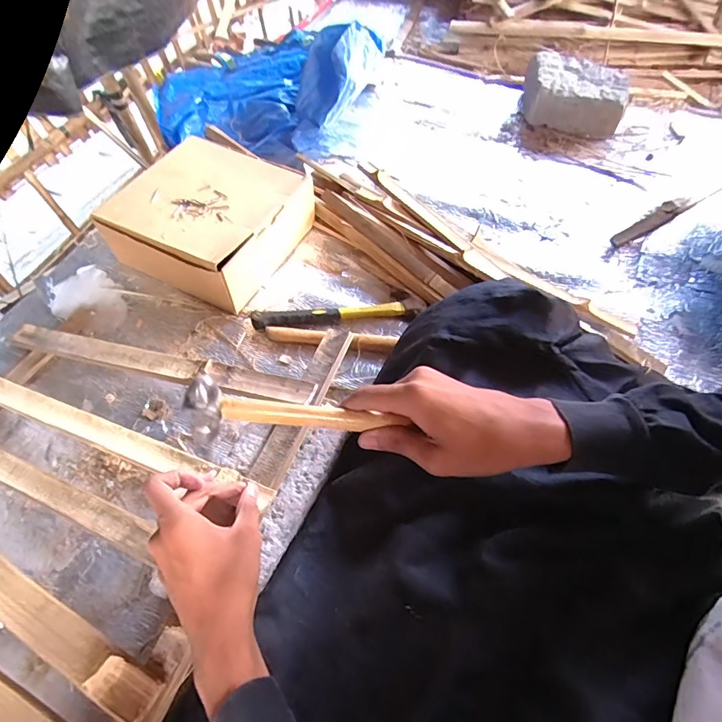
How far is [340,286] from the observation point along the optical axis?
742 millimetres

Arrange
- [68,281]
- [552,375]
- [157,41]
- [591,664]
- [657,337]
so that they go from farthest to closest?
[157,41] > [68,281] > [657,337] > [552,375] > [591,664]

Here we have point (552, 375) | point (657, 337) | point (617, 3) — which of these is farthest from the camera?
point (617, 3)

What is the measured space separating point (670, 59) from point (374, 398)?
4.183ft

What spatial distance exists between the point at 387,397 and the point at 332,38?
2.929 feet

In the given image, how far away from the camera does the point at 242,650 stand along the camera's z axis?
1.074ft

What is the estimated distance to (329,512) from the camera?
472 millimetres

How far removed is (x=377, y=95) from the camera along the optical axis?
103.3 centimetres

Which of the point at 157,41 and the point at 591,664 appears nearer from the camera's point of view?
the point at 591,664

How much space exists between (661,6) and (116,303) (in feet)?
4.539

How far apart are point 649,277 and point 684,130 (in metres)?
0.429

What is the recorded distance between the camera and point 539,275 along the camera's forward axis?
73.8 centimetres

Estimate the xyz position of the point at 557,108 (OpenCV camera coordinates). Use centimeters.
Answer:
(40.8, -52.4, 90.0)

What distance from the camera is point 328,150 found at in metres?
0.922

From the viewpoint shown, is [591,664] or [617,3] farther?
[617,3]

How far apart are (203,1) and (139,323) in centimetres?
150.6

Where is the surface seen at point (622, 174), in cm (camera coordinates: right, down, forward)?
(50.9, -36.2, 84.4)

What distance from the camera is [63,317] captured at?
70.8 cm

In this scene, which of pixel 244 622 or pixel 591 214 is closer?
pixel 244 622

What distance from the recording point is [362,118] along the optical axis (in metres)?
0.971

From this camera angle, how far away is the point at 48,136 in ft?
3.988

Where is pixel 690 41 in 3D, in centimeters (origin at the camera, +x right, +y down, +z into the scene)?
(77.6, -75.2, 102.0)

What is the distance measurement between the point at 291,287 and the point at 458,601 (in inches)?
21.27
